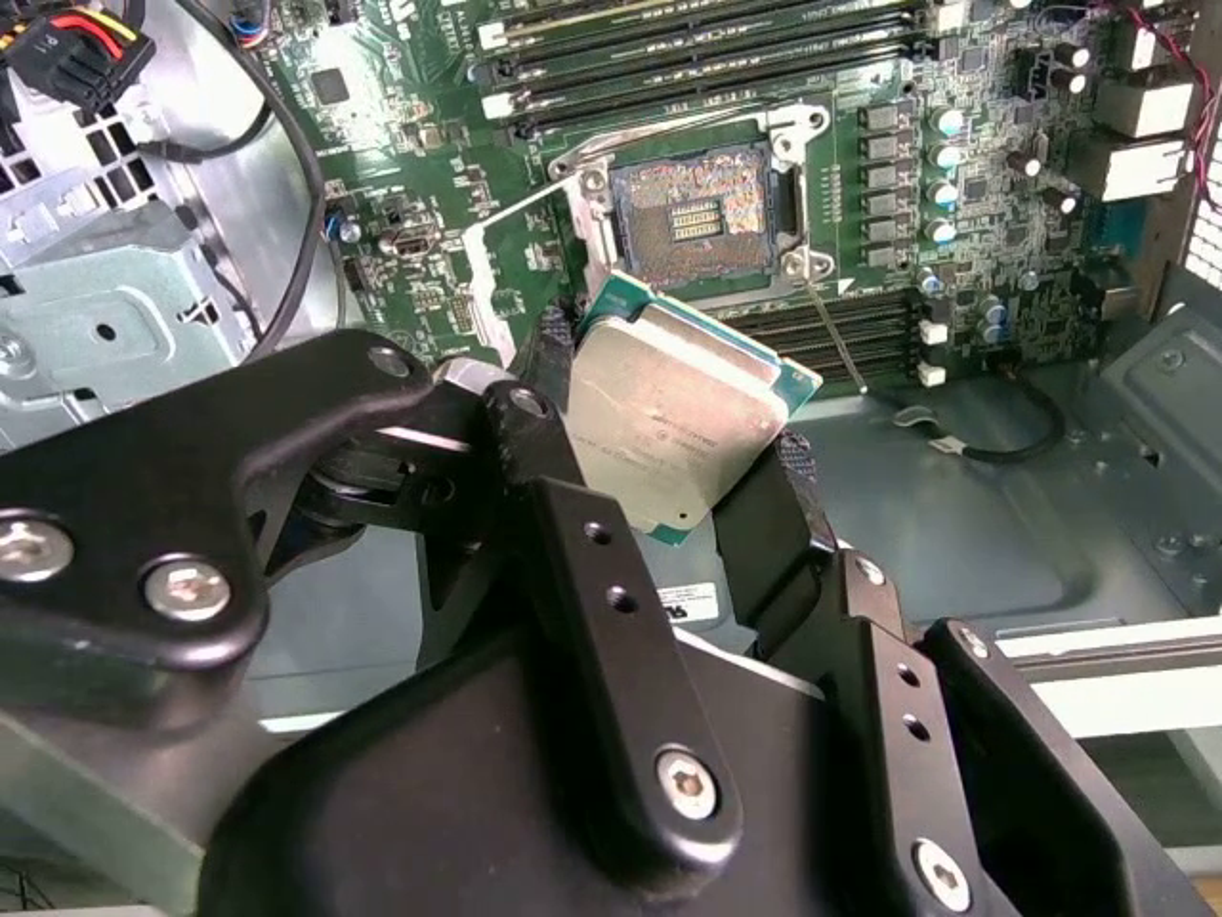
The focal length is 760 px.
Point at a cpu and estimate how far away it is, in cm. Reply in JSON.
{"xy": [671, 411], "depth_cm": 14.4}
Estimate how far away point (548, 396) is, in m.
0.13
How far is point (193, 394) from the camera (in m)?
0.08
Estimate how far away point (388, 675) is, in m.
0.25
